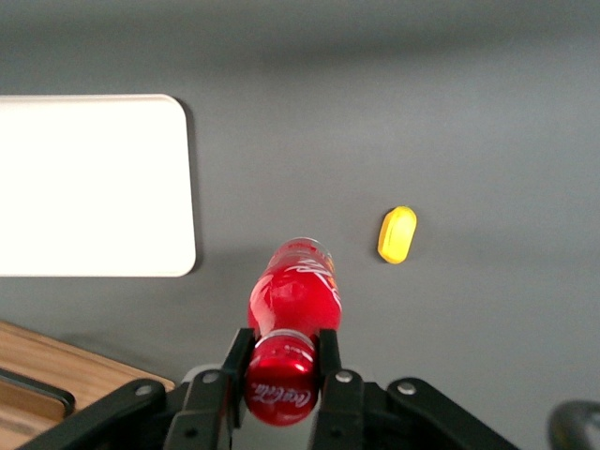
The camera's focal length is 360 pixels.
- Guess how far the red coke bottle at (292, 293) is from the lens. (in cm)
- 17.4 centimeters.
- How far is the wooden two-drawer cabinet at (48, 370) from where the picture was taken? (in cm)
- 52.8 centimeters.
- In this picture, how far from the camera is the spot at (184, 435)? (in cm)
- 7.7 centimeters.
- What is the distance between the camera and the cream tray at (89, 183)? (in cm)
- 53.1 centimeters.
